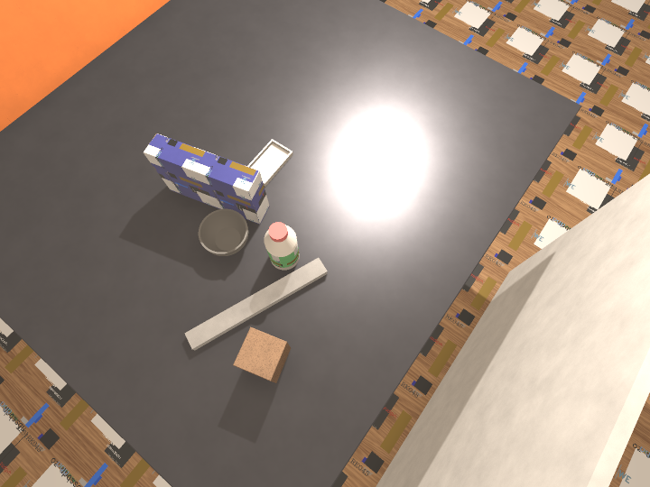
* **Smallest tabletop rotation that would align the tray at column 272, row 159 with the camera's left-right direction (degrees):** 55°
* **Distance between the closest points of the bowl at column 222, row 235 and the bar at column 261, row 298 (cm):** 8 cm
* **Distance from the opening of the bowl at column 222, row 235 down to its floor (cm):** 4 cm
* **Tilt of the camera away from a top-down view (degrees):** 22°
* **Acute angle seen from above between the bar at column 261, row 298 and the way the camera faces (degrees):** 59°
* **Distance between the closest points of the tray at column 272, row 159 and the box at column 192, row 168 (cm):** 4 cm
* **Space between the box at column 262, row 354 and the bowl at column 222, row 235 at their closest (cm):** 15 cm
